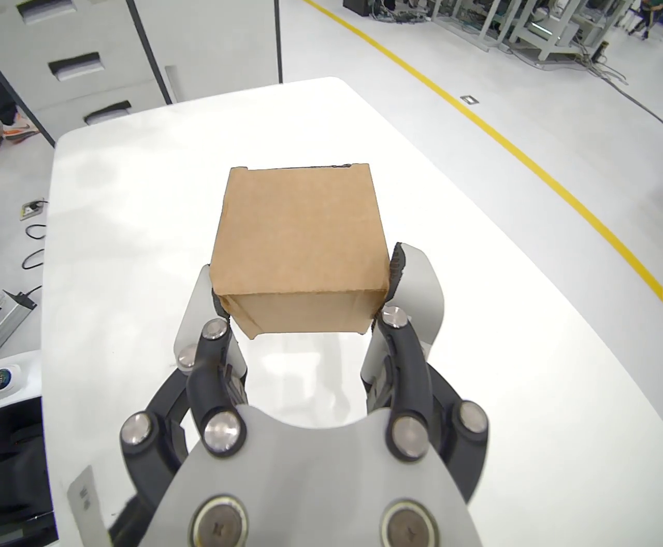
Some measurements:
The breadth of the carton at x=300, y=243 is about seventy-three millimetres.
